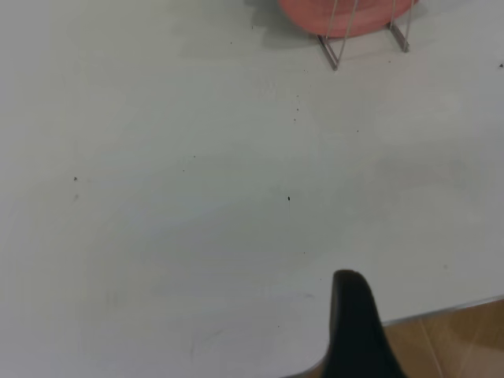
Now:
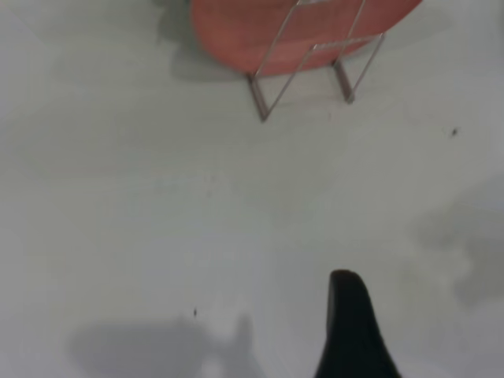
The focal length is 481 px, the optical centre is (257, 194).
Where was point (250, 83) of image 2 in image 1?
[323, 46]
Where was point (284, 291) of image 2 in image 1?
[360, 187]
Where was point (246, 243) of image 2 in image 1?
[326, 154]
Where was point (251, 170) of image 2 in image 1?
[327, 104]
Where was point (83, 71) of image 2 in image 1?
[199, 50]
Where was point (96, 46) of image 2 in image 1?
[207, 34]
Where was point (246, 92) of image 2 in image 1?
[320, 52]
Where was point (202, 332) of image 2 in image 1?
[294, 216]
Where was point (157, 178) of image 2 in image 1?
[254, 114]
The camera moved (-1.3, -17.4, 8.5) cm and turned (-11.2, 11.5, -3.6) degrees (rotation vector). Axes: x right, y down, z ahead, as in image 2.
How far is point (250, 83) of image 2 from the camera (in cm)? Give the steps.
Same point in image 1: (323, 46)
Lens distortion: small
Corrected for the turn = (323, 46) rotated by (11.2, -11.5, 3.6) degrees = (240, -61)
Disparity in y = -61 - 83 = -144 px
Pixels from centre = -61 - 194 = -255 px
Depth = (focal length × move down - pixels from centre × move ahead) / disparity = (481 × (-17.4) - (-255) × 8.5) / (-144) = (-8369.4 - (-2167.5)) / (-144) = -6201.9 / (-144) = 43.1 cm
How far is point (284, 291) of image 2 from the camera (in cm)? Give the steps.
Same point in image 1: (360, 187)
Lens distortion: small
Corrected for the turn = (360, 187) rotated by (11.2, -11.5, 3.6) degrees = (266, 96)
Disparity in y = 96 - 291 = -195 px
Pixels from centre = 96 - 194 = -98 px
Depth = (focal length × move down - pixels from centre × move ahead) / disparity = (481 × (-17.4) - (-98) × 8.5) / (-195) = (-8369.4 - (-833)) / (-195) = -7536.4 / (-195) = 38.6 cm
